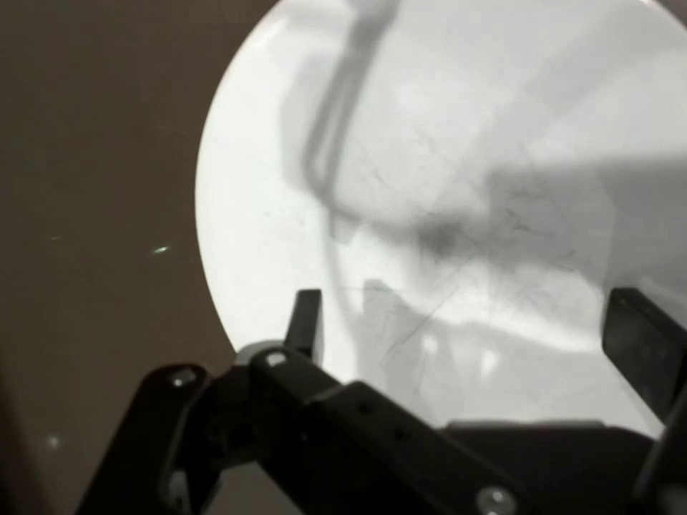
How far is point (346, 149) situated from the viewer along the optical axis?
0.659 ft

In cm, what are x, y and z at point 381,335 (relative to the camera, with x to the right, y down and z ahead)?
(1.6, 3.3, 21.8)

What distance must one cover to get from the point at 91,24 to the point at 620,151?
242mm

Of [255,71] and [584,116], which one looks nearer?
[584,116]

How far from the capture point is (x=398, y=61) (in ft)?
0.592

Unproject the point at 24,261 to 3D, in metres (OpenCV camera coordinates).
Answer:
(-0.203, 0.003, 0.346)

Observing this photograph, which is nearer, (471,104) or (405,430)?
(405,430)

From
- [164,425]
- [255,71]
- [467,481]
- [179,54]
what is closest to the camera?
[467,481]

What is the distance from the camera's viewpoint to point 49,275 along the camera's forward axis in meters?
0.336

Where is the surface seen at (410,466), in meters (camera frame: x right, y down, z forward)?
(0.010, 0.031, 0.077)

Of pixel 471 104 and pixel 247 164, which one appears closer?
pixel 471 104

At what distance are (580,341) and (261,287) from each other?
0.451 ft

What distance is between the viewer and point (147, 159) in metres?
0.263

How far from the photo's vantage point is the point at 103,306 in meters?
0.317

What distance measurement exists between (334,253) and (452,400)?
76 millimetres

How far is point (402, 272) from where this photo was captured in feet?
0.670

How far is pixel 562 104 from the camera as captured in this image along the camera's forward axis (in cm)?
15.7

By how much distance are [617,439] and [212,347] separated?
22.0cm

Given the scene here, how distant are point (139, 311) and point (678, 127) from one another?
27.0cm

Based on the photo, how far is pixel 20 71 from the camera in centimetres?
29.5

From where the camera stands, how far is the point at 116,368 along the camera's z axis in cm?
32.7

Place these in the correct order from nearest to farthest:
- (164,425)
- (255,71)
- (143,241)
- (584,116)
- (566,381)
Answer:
1. (164,425)
2. (584,116)
3. (566,381)
4. (255,71)
5. (143,241)

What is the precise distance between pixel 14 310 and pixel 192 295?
17.4cm
